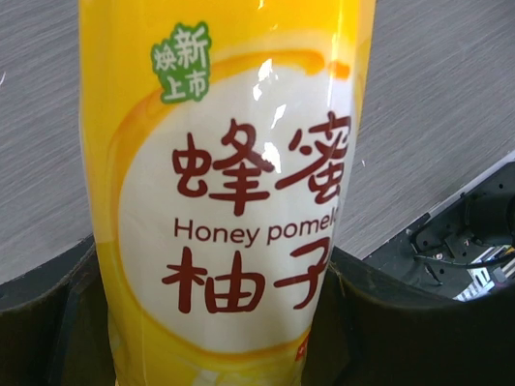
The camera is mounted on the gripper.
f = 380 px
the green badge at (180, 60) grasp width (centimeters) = 1
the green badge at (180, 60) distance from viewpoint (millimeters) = 66
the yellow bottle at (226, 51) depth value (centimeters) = 6
